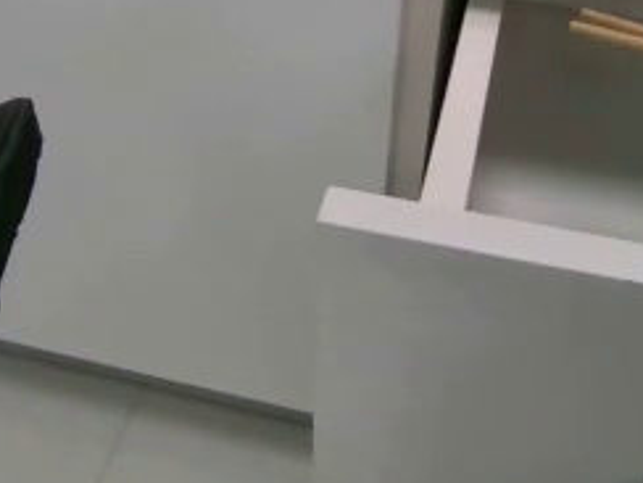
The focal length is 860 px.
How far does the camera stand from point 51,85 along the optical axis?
0.534 meters

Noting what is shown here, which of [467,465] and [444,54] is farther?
[444,54]

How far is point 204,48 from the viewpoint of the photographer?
0.485m

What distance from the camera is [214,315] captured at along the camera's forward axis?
2.143 ft

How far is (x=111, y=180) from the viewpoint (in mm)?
581

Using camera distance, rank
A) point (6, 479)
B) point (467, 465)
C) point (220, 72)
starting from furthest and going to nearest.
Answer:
point (6, 479) > point (220, 72) > point (467, 465)

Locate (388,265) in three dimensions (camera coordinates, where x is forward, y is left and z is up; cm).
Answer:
(27.9, -2.1, -0.7)

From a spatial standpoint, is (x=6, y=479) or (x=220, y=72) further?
(x=6, y=479)

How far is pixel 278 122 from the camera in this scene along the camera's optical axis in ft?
1.671

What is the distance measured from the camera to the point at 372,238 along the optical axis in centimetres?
27.3

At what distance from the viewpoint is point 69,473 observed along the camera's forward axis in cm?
77.0

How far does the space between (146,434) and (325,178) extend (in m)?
0.370

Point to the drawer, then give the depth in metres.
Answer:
(454, 88), 0.394 metres

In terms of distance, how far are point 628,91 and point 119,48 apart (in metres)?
0.350

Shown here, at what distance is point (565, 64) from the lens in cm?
61.6

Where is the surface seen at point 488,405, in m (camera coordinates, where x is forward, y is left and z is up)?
(0.323, -0.062, -0.060)

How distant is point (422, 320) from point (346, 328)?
2.8 centimetres

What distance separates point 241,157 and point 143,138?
0.066m
